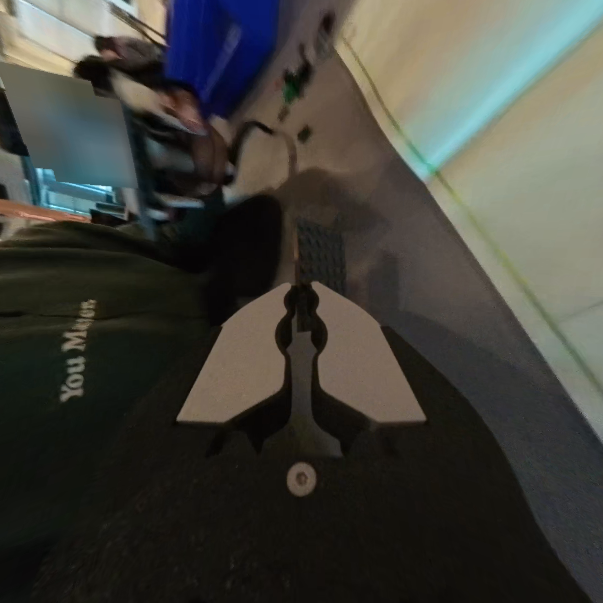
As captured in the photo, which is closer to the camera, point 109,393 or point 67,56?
point 109,393

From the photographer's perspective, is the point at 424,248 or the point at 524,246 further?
the point at 424,248

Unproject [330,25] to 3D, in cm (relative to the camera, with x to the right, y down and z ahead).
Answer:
(2.7, -26.3, 24.1)

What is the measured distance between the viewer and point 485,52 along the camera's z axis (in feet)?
0.40

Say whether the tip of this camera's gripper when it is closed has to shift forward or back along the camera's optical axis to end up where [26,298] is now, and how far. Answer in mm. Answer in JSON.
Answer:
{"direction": "forward", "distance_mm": 129}

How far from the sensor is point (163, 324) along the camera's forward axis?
1.020ft

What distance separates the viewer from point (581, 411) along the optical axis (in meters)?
0.10

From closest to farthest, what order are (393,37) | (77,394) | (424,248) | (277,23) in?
(424,248)
(393,37)
(77,394)
(277,23)

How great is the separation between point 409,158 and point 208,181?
0.20 m

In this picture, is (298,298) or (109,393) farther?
(109,393)

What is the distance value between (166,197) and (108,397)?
198 mm

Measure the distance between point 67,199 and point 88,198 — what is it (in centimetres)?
39.2

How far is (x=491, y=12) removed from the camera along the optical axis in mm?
119

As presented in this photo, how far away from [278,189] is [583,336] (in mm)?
286

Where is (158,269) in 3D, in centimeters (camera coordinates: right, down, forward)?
(-21.4, -4.8, 37.7)

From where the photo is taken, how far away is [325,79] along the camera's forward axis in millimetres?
245

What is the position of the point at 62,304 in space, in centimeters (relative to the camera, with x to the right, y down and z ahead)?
(-26.8, 0.3, 28.3)

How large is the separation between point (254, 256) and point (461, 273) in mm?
223

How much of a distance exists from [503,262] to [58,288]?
16.39 inches

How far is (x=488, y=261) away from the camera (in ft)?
0.41

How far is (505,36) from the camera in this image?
116 mm

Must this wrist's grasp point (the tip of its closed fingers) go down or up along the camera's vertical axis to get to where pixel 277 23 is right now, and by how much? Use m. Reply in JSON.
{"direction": "up", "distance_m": 0.355}

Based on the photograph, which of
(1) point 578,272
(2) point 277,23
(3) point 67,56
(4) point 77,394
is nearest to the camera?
(1) point 578,272

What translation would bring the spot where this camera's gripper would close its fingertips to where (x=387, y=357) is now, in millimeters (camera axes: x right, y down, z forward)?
(28, 27, -62)

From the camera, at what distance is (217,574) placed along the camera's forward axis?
39 millimetres

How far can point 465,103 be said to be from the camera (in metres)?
0.13

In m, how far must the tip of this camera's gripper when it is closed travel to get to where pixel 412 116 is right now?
0.12
